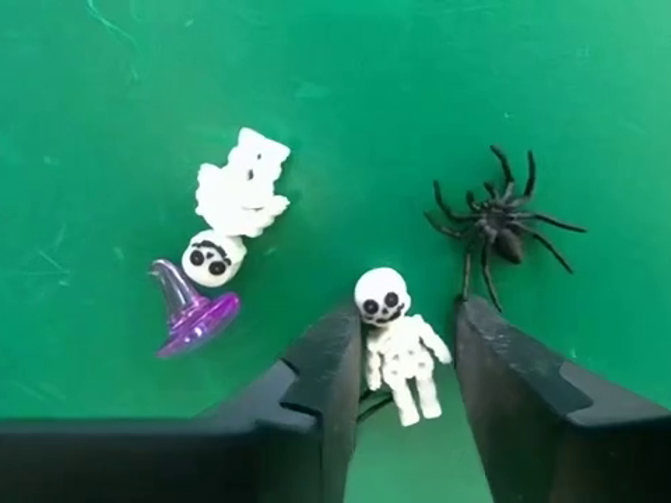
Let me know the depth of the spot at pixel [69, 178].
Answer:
The depth is 10.2 centimetres.
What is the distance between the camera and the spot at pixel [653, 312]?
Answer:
Looks like 8.9 centimetres.
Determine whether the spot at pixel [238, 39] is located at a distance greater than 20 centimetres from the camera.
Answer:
no
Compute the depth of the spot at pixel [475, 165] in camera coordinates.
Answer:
It's 8.9 centimetres away.
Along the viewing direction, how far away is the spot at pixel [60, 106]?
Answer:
I'd estimate 9.9 centimetres.
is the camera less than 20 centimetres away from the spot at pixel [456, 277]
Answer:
yes
